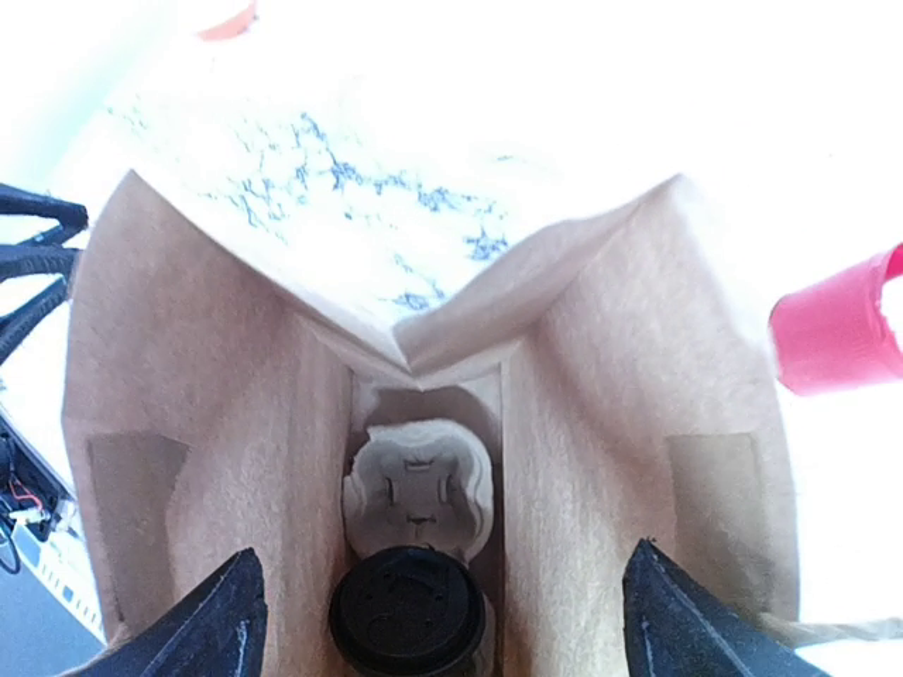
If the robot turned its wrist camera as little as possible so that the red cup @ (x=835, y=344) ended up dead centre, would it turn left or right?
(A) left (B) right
(B) right
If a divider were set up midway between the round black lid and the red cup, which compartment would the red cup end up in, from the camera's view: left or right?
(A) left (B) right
(B) right
